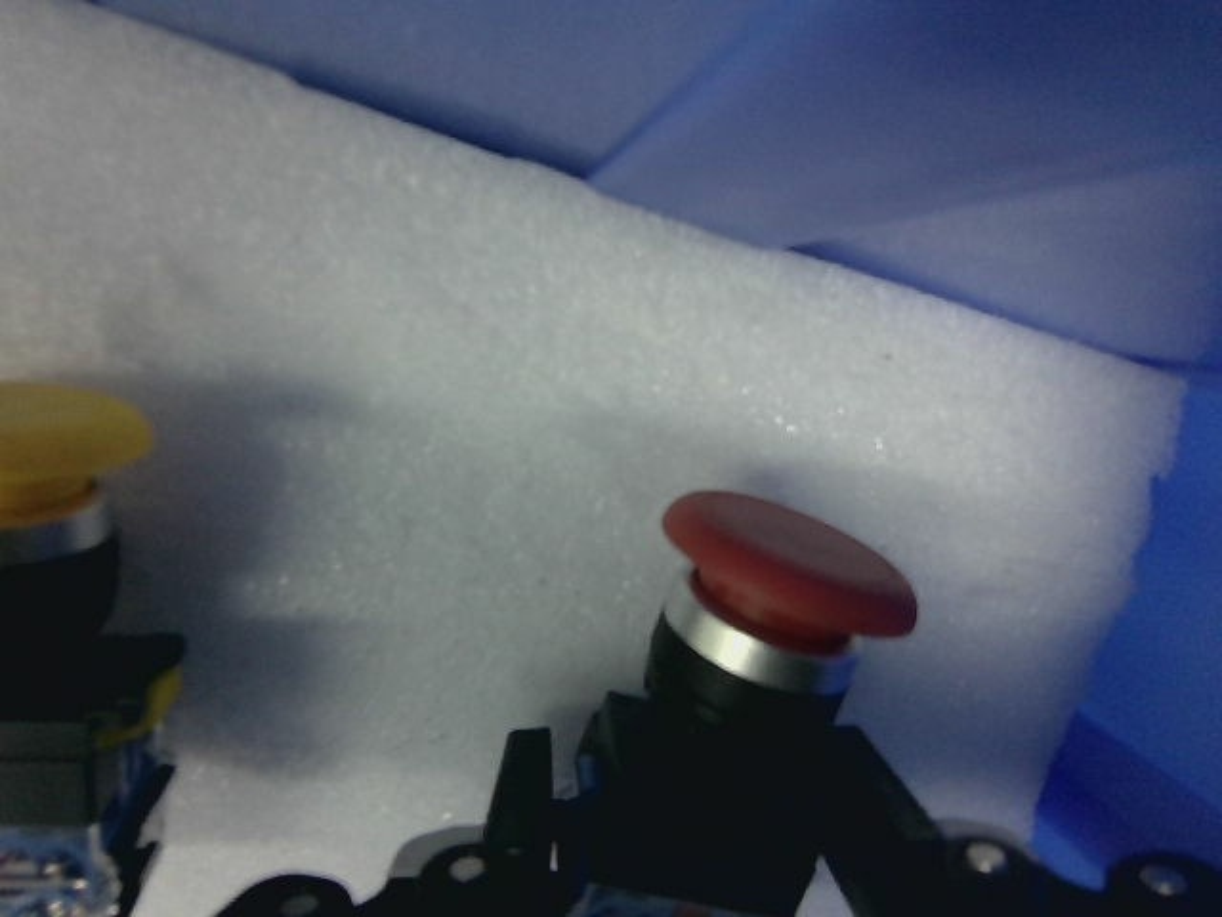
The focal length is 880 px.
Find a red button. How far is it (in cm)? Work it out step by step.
Pixel: (799, 583)
Edge pixels: (664, 516), (900, 634)
Apparent span = sqrt((900 - 664)^2 + (634 - 516)^2) = 264 px
Real span ≈ 4.2 cm
Distance from the camera = focal length * real span / apparent span = 880 * 4.2 / 264 = 14.0 cm
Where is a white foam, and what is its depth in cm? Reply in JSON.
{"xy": [434, 373], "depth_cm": 17.1}
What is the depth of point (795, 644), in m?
0.139
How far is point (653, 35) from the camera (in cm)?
9.9
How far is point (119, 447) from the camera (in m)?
0.150
